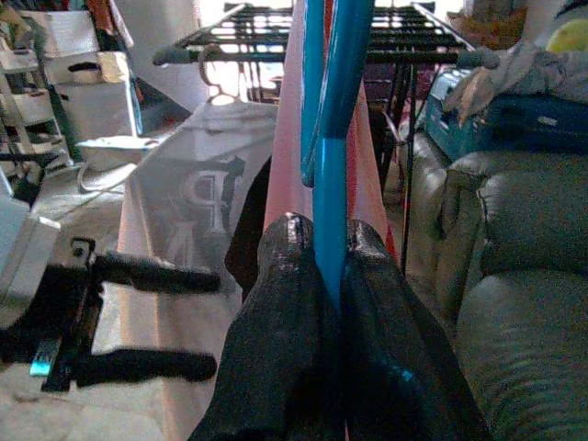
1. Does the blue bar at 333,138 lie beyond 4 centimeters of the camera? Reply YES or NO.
YES.
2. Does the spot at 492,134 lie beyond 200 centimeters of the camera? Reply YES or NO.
NO.
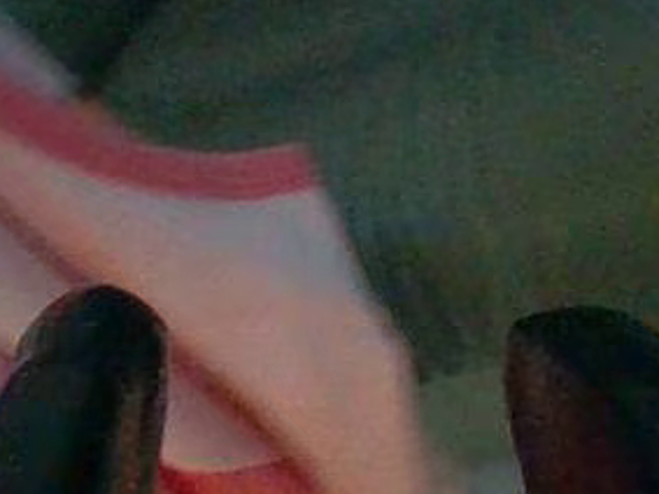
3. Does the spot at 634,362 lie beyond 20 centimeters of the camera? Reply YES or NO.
NO.
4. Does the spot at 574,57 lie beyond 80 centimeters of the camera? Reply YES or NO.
NO.
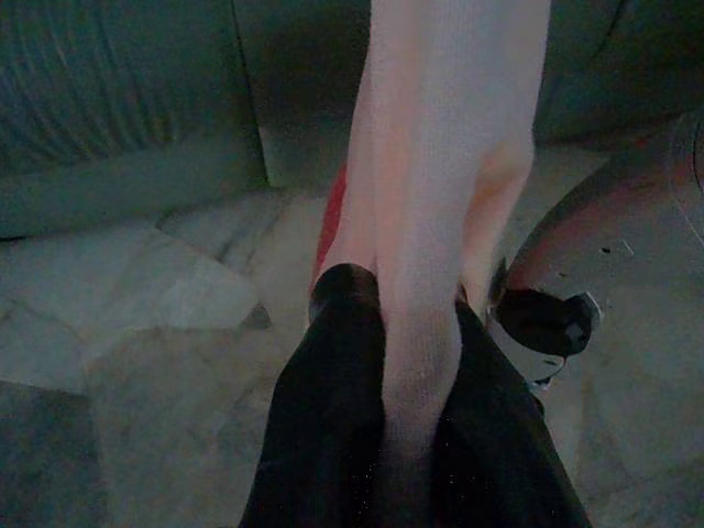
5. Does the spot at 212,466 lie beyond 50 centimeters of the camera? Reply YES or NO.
YES.
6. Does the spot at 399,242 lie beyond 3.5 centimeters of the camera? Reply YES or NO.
YES.
